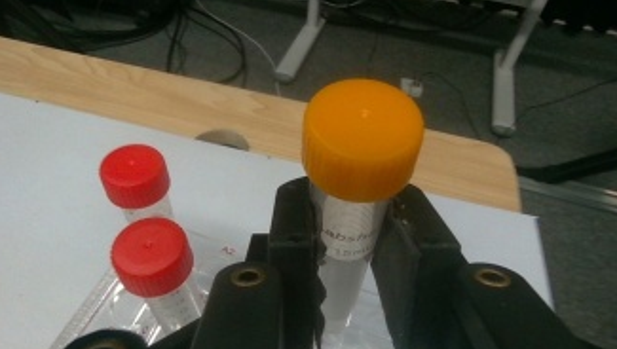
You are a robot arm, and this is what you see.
(1) Are the camera and the orange-capped tube at (359, 154) separated by more than 9 cm?
[1] No
[2] Yes
Solution: [1] No
(2) What's the range from the camera to point (221, 27)?
[1] 95 cm
[2] 166 cm
Solution: [2] 166 cm
(3) Tell me which of point (562, 217) and point (420, 183) is more distant from the lens.
[1] point (420, 183)
[2] point (562, 217)
Solution: [2] point (562, 217)
(4) 80 cm — is point (551, 99) closer than that to the camera?
[1] Yes
[2] No
Solution: [2] No
(5) Next: depth of point (205, 103) minus depth of point (116, 312).
[1] 9 cm
[2] 14 cm
[3] 35 cm
[4] 23 cm
Solution: [4] 23 cm
(6) What depth would a depth sensor at the camera report for point (430, 327)?
[1] 22 cm
[2] 8 cm
[3] 15 cm
[4] 11 cm
Solution: [2] 8 cm
